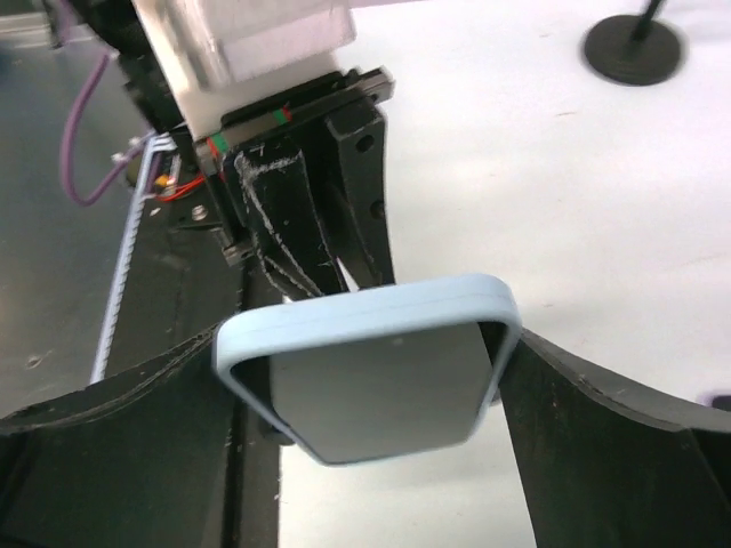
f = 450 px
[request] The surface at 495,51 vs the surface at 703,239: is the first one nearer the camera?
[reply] Nope
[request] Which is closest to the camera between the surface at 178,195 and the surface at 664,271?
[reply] The surface at 664,271
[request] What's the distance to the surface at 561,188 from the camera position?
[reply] Approx. 44.5cm
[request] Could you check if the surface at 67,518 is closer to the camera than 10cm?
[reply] Yep
